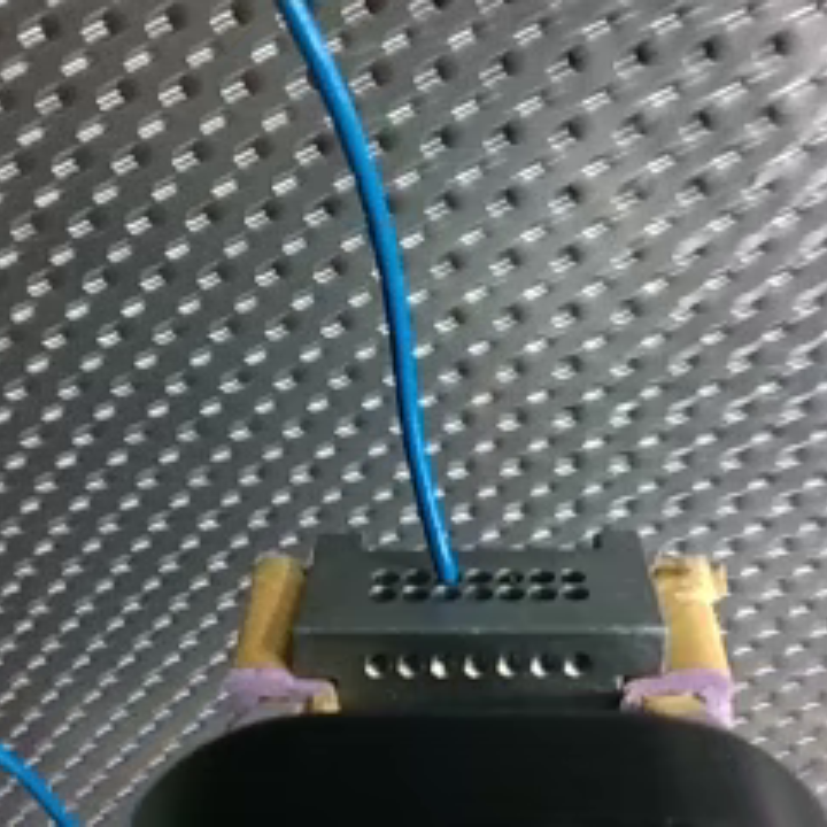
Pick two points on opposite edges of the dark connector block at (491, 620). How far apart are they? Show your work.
Real size ~ 4.0 cm
Endpoints: (294, 623), (659, 619)
Size in the image = sqrt((659 - 294)**2 + (623 - 619)**2) = 365 px
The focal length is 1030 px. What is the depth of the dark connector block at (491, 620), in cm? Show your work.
Distance from the camera = focal length * real size / size in the image = 1030 * 4.0 / 365 = 11.3 cm
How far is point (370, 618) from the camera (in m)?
0.115
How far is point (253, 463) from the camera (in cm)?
39.3
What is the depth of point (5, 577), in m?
0.428
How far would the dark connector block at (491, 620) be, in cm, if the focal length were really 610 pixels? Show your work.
Distance from the camera = focal length * real size / size in the image = 610 * 4.0 / 365 = 6.7 cm
